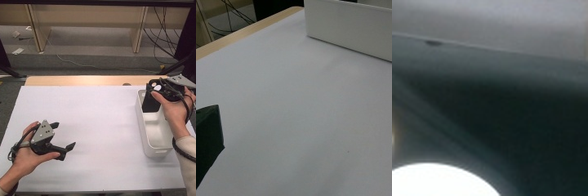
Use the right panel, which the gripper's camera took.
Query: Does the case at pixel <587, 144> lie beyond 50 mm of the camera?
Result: Yes
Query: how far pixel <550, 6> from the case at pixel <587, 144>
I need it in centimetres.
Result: Approximately 227.5 cm.
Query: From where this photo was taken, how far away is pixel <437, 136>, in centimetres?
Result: 7.3 cm or so.
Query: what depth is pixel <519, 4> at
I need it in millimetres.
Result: 2284 mm.
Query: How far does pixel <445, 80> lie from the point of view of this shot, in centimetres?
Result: Depth: 7.2 cm.
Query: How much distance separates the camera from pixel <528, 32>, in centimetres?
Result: It's roughly 204.1 cm from the lens.
